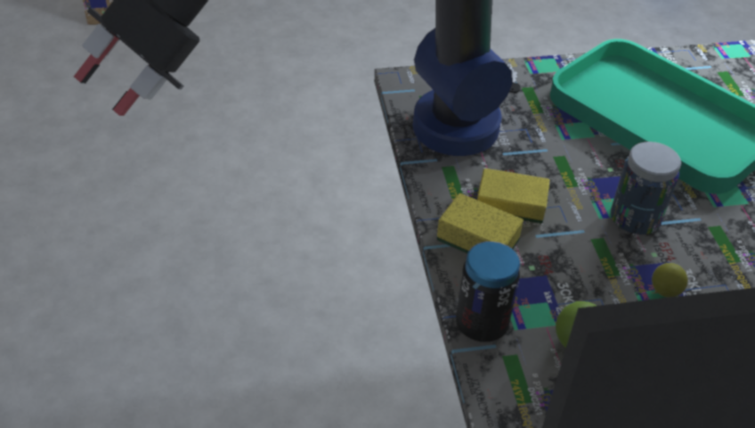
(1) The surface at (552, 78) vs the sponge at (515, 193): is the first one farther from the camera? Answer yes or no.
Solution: yes
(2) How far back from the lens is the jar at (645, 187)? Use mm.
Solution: 1113 mm
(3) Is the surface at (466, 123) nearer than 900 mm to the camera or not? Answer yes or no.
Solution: no
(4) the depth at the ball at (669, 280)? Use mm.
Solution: 1073 mm
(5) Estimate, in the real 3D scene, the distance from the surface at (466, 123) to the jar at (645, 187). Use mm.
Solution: 278 mm
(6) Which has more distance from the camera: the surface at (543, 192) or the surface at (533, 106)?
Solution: the surface at (533, 106)
